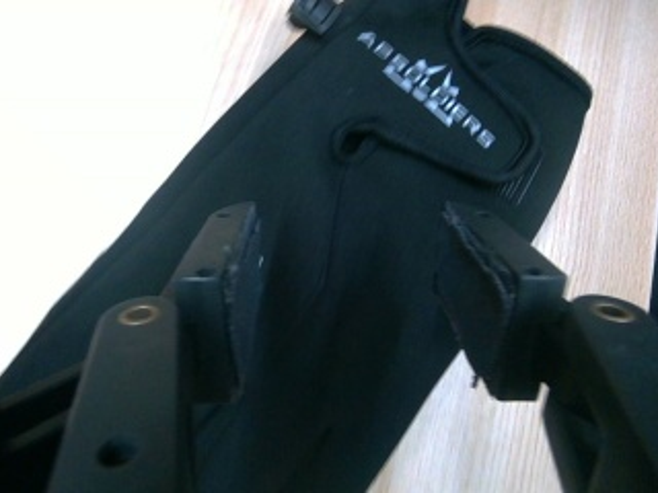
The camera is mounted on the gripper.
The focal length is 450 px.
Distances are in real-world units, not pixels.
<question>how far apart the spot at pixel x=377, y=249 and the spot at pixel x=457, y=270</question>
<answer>Roughly 4.1 cm</answer>
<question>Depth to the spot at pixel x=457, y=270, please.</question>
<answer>Roughly 9.8 cm</answer>
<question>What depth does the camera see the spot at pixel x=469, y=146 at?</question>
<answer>Roughly 13.7 cm</answer>
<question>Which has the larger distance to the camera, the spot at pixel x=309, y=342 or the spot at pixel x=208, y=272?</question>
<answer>The spot at pixel x=309, y=342</answer>
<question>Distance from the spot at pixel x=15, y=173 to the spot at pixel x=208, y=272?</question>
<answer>Roughly 11.0 cm</answer>
